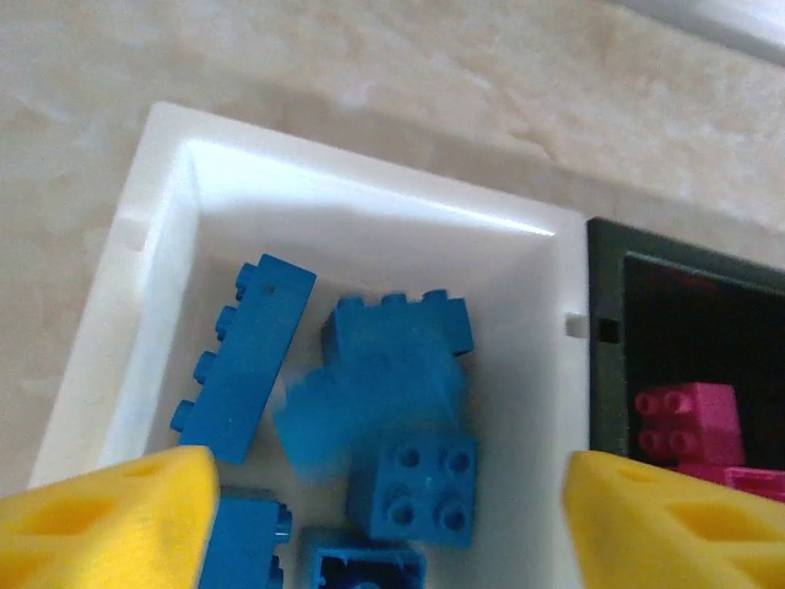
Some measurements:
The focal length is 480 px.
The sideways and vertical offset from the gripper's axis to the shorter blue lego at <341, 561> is thirteen millimetres left and fifty-five millimetres down.
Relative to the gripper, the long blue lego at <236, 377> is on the left.
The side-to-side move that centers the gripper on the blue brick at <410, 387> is seven millimetres right.
